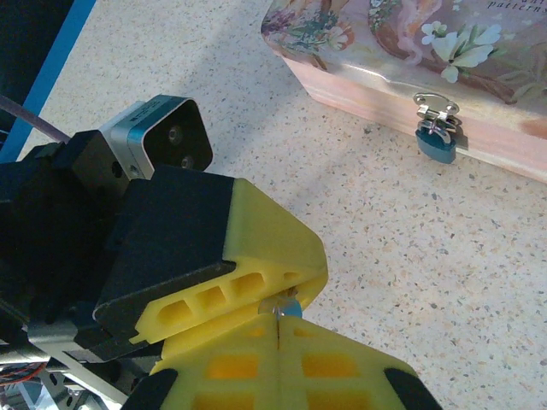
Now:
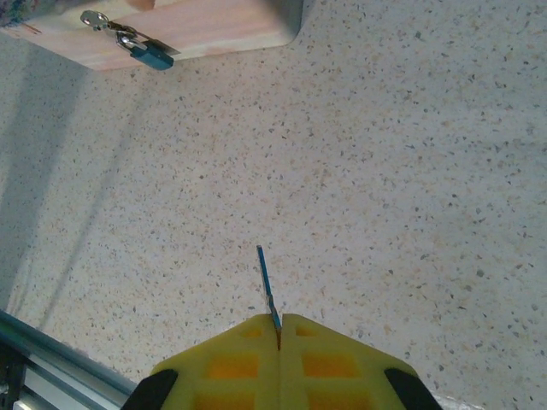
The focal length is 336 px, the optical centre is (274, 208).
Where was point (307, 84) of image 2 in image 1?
out of view
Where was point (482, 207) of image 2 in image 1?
out of view
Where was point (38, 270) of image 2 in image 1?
hidden
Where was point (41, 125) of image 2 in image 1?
[210, 122]
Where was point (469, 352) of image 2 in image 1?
out of view
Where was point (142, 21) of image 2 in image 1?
[492, 130]
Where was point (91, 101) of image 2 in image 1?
[293, 130]
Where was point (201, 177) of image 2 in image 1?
[432, 305]
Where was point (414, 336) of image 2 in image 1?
out of view
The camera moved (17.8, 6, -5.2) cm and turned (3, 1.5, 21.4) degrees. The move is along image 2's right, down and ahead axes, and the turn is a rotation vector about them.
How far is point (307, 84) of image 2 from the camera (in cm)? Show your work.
In image 1: out of view, so can't triangulate
Depth by eye ≈ 23.4 cm
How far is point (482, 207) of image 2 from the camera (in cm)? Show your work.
In image 1: out of view, so can't triangulate
Depth by eye ≈ 18.2 cm
